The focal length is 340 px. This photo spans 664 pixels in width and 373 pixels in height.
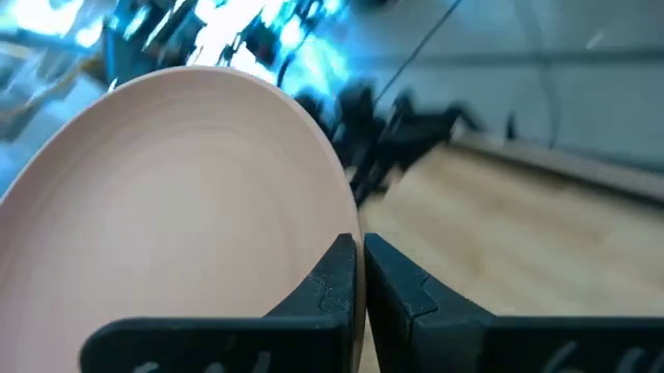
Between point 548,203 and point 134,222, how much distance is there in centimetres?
50.8

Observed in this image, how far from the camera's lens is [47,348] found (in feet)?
0.47

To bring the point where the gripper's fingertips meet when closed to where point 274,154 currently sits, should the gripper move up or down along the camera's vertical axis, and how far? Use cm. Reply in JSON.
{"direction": "up", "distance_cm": 3.2}

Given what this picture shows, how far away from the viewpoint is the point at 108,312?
14.6cm

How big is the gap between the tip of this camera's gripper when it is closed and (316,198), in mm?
30

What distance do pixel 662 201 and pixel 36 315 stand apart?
0.55 metres

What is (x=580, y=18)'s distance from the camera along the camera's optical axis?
187.2 cm

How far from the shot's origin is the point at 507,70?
2.05 m

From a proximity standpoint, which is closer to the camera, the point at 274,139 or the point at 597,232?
the point at 274,139

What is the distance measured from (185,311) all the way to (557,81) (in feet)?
6.90

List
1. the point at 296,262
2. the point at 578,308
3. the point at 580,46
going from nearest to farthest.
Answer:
1. the point at 296,262
2. the point at 578,308
3. the point at 580,46

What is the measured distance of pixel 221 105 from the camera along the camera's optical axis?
0.503 feet

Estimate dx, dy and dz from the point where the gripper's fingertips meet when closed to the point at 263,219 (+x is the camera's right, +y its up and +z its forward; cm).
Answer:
(-3.9, 0.5, 3.5)

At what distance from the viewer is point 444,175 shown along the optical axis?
65.1 centimetres

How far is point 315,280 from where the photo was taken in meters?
0.07

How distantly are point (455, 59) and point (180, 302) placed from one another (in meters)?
2.81

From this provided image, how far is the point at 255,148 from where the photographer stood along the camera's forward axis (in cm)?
14.9

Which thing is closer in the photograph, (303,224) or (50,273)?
(303,224)

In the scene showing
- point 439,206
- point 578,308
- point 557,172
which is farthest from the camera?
point 439,206

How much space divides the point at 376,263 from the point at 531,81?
7.159 feet

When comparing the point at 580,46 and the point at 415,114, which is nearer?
the point at 415,114

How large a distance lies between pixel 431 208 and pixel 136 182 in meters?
0.55

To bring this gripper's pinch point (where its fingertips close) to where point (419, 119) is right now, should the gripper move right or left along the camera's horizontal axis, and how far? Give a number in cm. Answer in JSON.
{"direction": "right", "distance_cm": 9.8}

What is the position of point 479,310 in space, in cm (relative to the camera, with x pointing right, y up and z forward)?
(2.7, -2.2, 6.1)

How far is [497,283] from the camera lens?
1.499ft

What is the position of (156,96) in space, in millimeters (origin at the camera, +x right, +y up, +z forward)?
(-83, 43, 159)

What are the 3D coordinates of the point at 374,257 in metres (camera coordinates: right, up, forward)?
(0.011, -0.018, 0.086)
